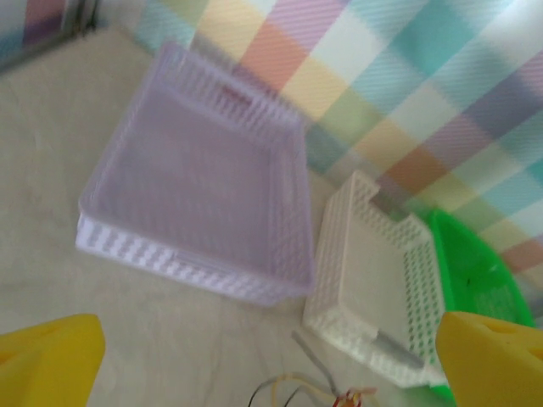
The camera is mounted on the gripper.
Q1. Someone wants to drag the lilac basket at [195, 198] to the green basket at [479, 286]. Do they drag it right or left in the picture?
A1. right

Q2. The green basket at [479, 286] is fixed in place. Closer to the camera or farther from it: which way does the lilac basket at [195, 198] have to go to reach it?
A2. farther

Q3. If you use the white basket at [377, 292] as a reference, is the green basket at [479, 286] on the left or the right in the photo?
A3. right

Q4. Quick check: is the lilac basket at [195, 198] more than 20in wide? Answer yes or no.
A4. no

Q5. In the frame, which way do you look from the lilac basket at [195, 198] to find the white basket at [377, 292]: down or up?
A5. down

